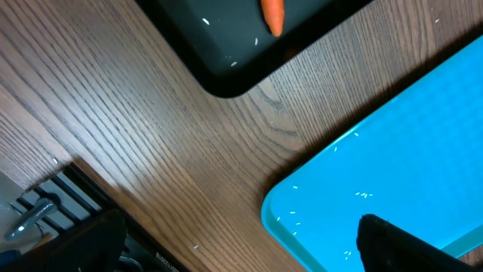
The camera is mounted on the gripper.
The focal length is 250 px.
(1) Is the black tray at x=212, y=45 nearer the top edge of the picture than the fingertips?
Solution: Yes.
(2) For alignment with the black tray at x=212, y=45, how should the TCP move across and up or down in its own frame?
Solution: Move 2.5 centimeters to the left and 5.0 centimeters up.
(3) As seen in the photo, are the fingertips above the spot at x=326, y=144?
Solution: No.
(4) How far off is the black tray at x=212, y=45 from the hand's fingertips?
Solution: Distance is 16.1 centimeters.
